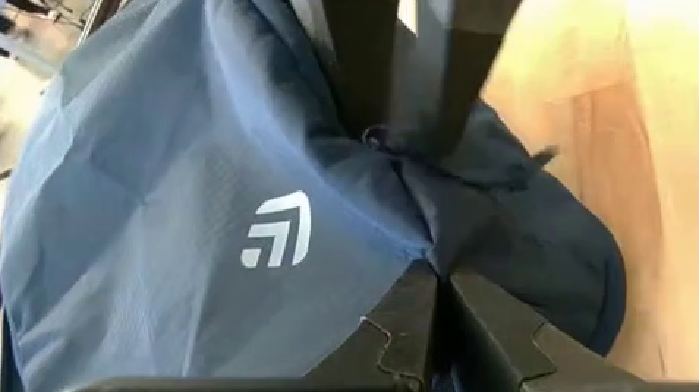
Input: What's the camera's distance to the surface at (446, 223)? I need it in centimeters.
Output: ~11.1 cm
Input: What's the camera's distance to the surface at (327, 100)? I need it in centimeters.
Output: ~15.4 cm
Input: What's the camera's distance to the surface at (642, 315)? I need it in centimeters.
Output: ~15.9 cm
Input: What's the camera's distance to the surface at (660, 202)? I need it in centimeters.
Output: ~16.9 cm
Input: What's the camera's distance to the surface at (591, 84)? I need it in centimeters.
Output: ~20.5 cm
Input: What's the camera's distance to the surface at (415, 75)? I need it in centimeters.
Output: ~13.0 cm
